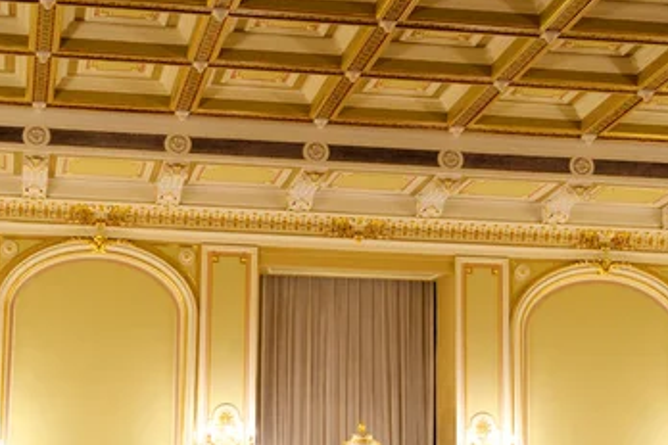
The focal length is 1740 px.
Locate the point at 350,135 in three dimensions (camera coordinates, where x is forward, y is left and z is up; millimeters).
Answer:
(16091, -151, 809)

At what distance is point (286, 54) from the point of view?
1432cm

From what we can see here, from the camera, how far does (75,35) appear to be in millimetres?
14117

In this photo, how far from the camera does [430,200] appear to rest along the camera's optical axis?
57.9 feet

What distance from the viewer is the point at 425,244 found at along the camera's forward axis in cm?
1853

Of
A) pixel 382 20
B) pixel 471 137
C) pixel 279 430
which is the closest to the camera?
pixel 382 20

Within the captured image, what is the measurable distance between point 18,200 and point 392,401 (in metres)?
4.97

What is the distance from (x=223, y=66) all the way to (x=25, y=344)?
4711mm

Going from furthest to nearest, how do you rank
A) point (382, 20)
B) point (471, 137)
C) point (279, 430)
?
point (279, 430)
point (471, 137)
point (382, 20)

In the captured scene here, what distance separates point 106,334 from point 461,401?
12.4ft

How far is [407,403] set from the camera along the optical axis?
19.8 meters

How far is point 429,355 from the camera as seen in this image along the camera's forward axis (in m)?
19.8

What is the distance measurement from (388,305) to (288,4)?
740 cm

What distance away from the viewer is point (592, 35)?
1344 centimetres

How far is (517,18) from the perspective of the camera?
525 inches

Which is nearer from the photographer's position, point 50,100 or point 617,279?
point 50,100

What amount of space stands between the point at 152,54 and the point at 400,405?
23.0ft

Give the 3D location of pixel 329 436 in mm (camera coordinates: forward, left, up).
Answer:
(19665, 54, -2420)

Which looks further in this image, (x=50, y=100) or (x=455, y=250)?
(x=455, y=250)

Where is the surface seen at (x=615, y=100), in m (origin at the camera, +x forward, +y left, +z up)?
(15.31, -2.48, 1.07)

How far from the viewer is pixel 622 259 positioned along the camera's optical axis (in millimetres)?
18979

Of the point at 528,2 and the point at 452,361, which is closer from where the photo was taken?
the point at 528,2

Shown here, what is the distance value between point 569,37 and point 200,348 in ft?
20.2
